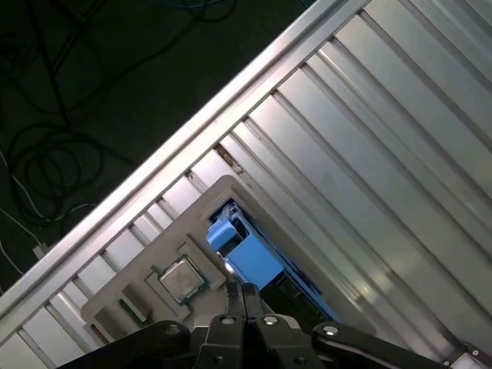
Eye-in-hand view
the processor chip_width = 0.033 metres.
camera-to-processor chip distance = 0.325 metres.
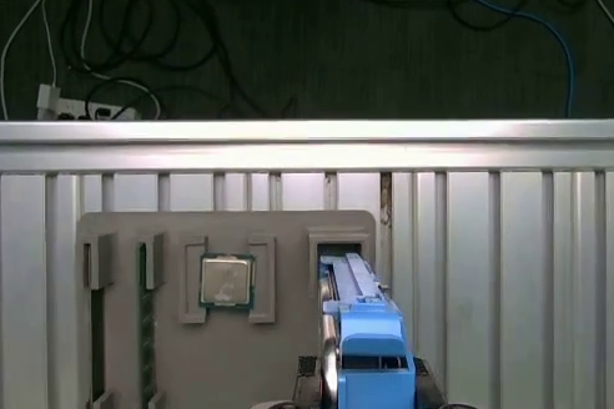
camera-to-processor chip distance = 0.334 metres.
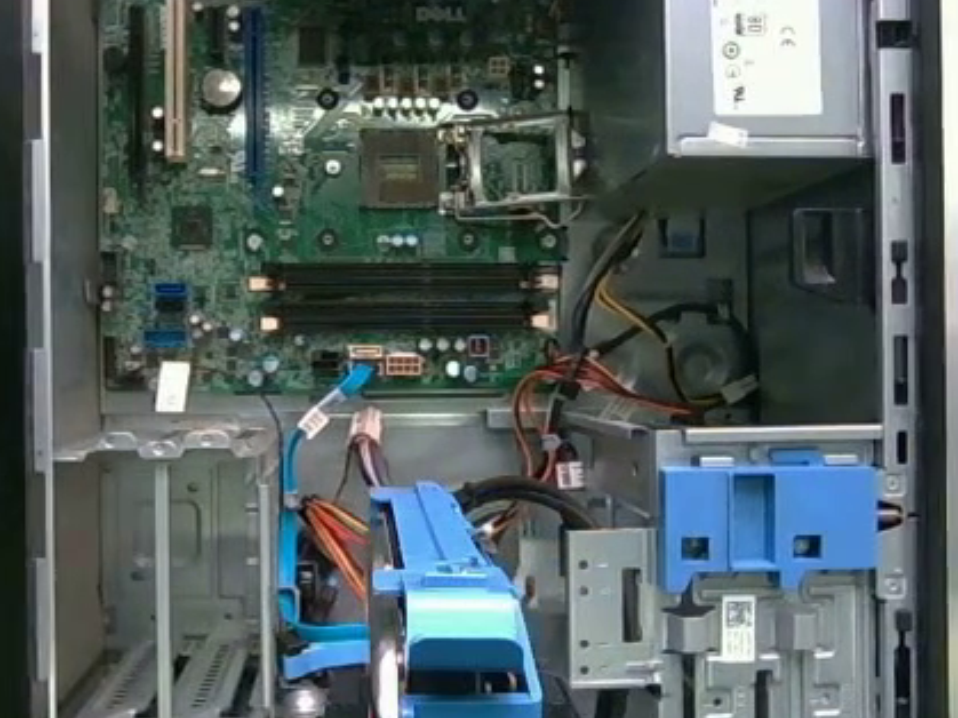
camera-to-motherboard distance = 0.483 metres.
